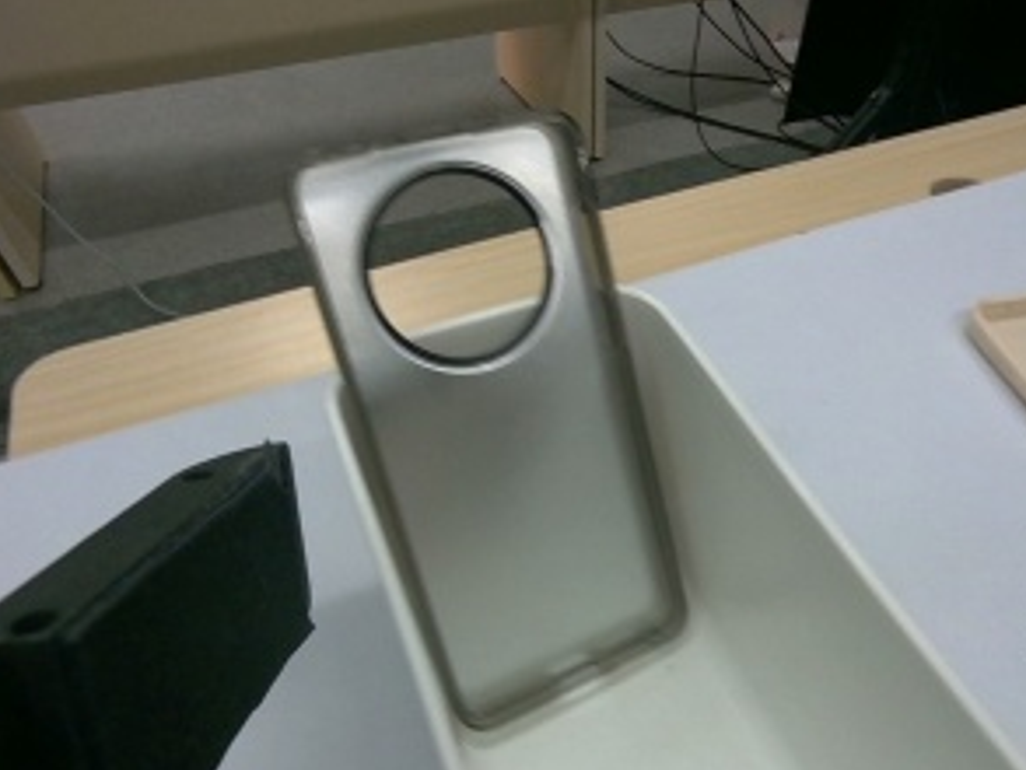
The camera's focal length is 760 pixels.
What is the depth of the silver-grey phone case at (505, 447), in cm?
22.2
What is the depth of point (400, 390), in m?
0.201
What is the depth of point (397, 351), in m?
0.200
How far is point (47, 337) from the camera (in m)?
1.377
